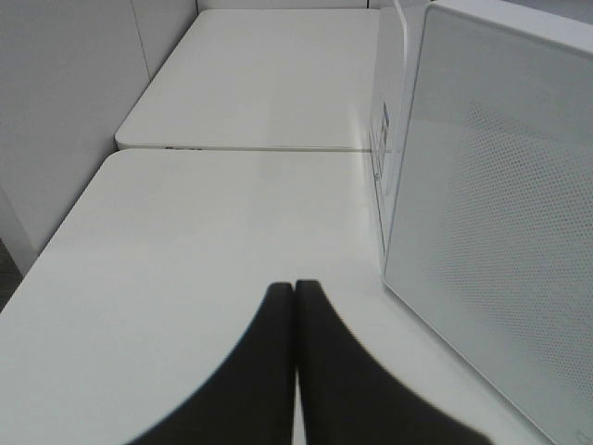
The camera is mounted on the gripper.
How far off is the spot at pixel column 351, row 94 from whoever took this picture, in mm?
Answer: 737
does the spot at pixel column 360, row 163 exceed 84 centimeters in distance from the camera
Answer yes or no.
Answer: no
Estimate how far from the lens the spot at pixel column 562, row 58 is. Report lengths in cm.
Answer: 19.9
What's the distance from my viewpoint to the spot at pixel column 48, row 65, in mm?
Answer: 496
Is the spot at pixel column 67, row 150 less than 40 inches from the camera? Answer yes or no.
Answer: yes
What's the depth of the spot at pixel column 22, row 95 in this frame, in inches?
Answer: 17.9
